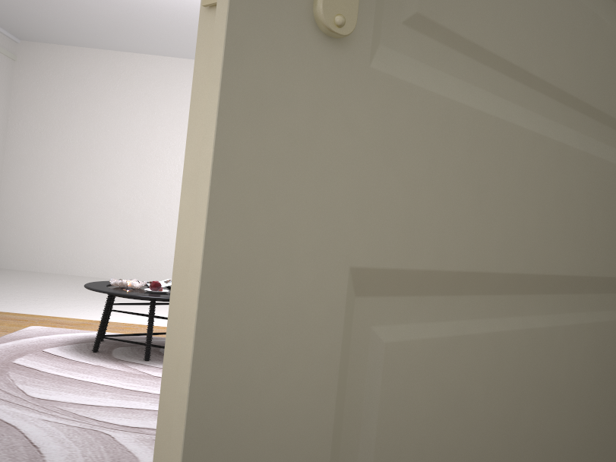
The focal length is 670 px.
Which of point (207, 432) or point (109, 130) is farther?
point (109, 130)

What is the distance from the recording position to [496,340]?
563 mm

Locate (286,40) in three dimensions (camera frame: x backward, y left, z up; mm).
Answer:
(-361, 11, 102)

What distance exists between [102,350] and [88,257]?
17.2 ft

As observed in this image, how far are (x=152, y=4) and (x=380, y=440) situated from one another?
24.6 ft

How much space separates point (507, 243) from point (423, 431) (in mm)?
170

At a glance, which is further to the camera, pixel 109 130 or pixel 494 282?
pixel 109 130

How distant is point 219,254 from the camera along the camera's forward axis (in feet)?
1.12

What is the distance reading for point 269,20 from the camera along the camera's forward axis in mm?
351

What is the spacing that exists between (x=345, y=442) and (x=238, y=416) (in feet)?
0.35

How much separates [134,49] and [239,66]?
382 inches

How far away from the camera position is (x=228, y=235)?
34 centimetres

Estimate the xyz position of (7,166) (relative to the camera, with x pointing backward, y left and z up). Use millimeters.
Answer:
(-9639, 4202, 913)

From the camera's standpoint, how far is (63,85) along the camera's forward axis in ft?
31.6

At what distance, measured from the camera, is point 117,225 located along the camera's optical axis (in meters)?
9.65

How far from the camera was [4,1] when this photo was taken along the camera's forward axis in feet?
25.6

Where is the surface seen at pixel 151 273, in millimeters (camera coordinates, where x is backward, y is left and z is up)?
(-9647, 2208, -594)

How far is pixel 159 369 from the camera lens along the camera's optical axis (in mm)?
4274

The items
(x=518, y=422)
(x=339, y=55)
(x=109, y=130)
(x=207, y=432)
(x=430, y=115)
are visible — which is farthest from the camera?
(x=109, y=130)

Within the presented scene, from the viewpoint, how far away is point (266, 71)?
1.16ft

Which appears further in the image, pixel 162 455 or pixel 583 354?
pixel 583 354

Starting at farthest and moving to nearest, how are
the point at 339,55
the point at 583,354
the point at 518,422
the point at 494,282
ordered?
the point at 583,354
the point at 518,422
the point at 494,282
the point at 339,55

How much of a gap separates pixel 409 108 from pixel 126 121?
31.7ft
